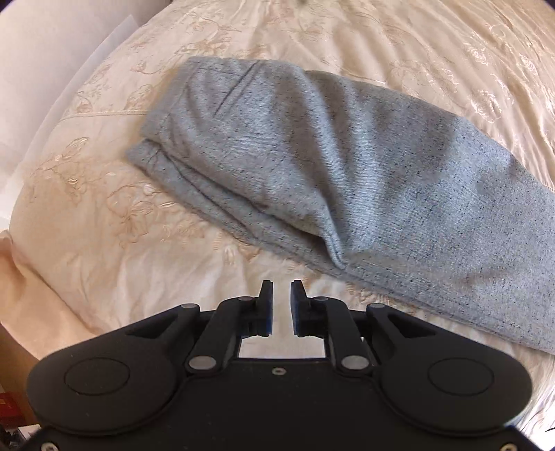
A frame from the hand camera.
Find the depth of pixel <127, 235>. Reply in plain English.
The camera sees pixel <127, 235> at a depth of 24.2 cm.
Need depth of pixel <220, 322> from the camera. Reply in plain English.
The estimated depth of pixel <220, 322> from the camera is 7.9 cm.
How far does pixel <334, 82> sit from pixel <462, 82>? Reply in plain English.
Pixel <462, 82> and pixel <334, 82> sit about 20.0 cm from each other.
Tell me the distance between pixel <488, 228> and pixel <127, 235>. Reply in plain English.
The segment joining pixel <488, 228> and pixel <127, 235> has a length of 35.9 cm.
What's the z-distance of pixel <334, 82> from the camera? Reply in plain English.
The distance from the camera to pixel <334, 82> is 22.4 cm.
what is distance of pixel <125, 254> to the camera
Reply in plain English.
The z-distance from the camera to pixel <125, 254> is 23.6 cm.
